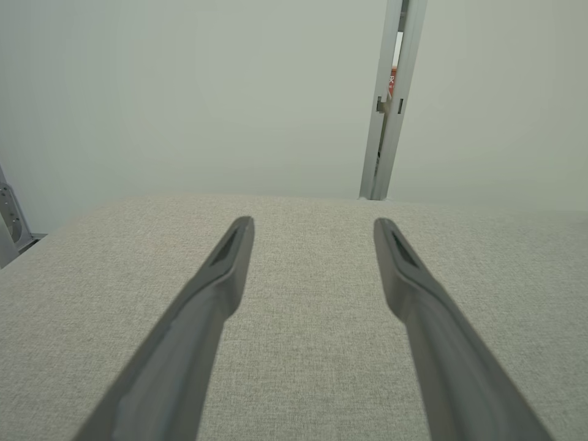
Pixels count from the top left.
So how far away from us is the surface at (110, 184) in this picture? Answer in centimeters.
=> 81.3
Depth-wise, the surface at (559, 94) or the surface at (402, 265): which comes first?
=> surface at (402, 265)
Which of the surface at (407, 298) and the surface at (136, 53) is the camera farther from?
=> surface at (136, 53)
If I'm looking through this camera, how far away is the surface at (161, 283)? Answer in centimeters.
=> 29.6
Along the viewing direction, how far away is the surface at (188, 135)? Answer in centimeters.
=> 74.1
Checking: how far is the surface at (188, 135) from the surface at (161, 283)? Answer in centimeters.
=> 54.0
